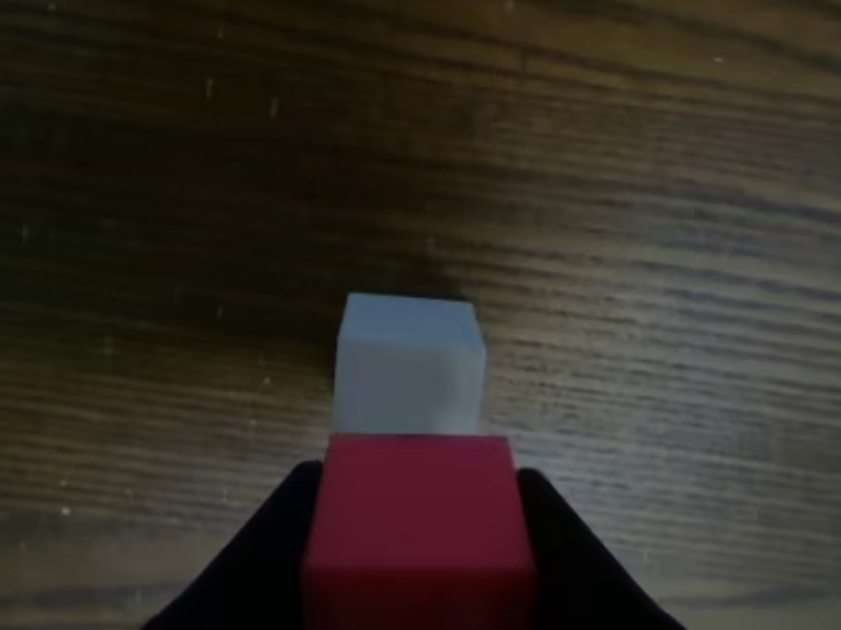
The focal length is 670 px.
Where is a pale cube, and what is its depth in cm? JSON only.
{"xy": [408, 366], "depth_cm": 11.8}
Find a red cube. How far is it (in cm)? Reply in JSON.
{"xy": [418, 515], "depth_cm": 8.0}
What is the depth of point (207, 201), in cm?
13.4
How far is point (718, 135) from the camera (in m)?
0.13
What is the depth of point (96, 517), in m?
0.15
